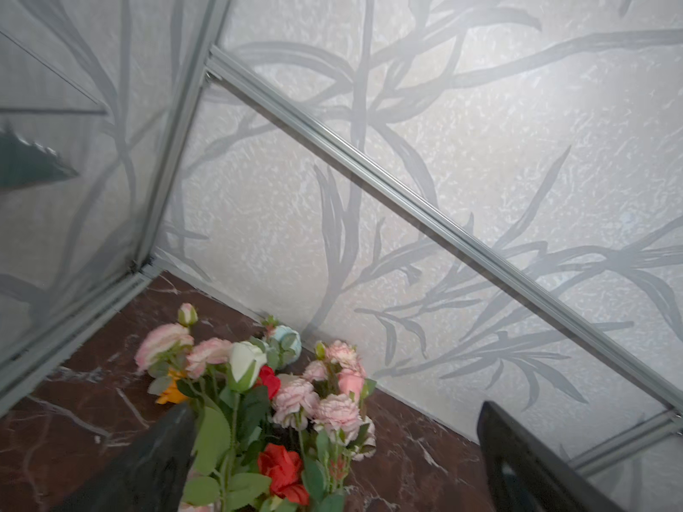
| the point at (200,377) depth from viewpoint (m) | 0.415 |
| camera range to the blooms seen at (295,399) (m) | 0.445 |
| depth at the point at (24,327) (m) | 0.412 |
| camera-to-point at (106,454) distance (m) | 0.345 |
